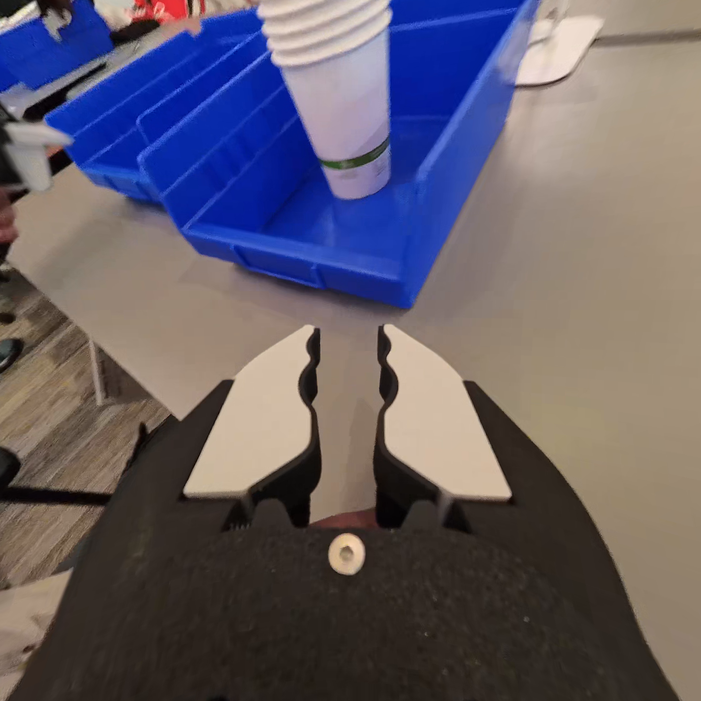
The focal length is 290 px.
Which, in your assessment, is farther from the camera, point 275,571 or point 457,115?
point 457,115

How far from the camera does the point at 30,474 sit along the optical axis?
1.13 metres

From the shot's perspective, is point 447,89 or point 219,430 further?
point 447,89

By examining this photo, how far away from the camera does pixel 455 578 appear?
0.152 ft

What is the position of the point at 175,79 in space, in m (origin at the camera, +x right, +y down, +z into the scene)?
(-0.256, -0.396, 0.431)

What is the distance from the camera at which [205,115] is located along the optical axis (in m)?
0.24

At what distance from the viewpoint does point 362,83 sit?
214 mm

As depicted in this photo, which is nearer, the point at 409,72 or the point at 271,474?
the point at 271,474

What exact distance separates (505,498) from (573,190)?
0.28m

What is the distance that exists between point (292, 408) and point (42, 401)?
1.85 metres

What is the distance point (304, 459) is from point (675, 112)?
16.39 inches

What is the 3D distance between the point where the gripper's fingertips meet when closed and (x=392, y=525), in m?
0.10

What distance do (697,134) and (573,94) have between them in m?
0.12

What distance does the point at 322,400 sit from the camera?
194 mm

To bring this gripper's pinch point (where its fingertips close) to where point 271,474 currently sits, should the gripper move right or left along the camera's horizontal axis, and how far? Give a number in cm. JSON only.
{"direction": "left", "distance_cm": 1.7}

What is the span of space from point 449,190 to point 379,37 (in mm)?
124

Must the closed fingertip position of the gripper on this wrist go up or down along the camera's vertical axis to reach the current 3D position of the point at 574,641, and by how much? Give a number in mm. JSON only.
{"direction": "down", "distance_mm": 50}

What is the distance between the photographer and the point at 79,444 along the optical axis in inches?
45.33

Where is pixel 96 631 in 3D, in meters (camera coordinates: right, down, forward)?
(-0.037, 0.041, 0.043)

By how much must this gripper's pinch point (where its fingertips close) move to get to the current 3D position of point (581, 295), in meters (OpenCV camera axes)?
(0.149, -0.026, 0.046)

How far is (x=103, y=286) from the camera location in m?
0.32

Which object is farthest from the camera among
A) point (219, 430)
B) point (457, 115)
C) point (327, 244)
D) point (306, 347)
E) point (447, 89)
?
point (447, 89)

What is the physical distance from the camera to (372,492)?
0.16m

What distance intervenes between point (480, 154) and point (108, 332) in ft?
1.19

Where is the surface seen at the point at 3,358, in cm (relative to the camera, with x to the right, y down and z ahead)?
(-178.6, 4.0, 151.3)

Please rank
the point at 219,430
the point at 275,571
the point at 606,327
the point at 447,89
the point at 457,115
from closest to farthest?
the point at 275,571 < the point at 219,430 < the point at 457,115 < the point at 606,327 < the point at 447,89

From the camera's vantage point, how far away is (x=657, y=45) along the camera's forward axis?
1.025 feet
